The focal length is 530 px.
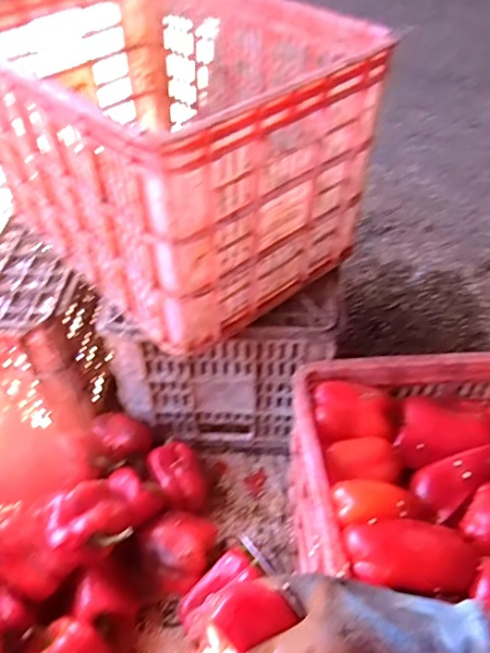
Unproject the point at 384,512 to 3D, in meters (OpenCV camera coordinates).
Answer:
(0.140, 0.189, 0.534)

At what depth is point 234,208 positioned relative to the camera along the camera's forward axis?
593 millimetres

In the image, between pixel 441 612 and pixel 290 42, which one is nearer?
pixel 441 612

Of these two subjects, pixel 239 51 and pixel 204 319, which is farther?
pixel 239 51

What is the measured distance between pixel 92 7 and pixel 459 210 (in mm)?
1022

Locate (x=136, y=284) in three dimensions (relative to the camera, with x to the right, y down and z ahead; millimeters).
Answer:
(-135, -51, 662)

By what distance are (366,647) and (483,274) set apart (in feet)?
3.83

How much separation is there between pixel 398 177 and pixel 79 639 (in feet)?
4.72

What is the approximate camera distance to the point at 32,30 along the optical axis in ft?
2.77

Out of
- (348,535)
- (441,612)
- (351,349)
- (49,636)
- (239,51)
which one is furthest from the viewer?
(351,349)

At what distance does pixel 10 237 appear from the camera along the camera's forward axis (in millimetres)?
893

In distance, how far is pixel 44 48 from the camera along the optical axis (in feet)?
2.83

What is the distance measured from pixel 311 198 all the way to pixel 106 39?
0.52m

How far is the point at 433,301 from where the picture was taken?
1.22 m

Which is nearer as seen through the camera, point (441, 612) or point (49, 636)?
point (441, 612)

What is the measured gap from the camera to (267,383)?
2.636 feet

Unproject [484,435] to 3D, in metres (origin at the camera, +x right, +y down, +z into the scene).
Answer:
(0.278, 0.128, 0.631)

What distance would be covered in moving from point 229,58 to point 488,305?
745mm

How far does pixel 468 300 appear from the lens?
1.23 m

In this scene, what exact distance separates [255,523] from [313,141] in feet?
1.84

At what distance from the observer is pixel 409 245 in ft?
4.57

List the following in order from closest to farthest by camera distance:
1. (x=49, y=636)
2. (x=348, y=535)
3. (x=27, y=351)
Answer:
(x=348, y=535) → (x=49, y=636) → (x=27, y=351)

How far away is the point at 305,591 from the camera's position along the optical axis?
32.4cm
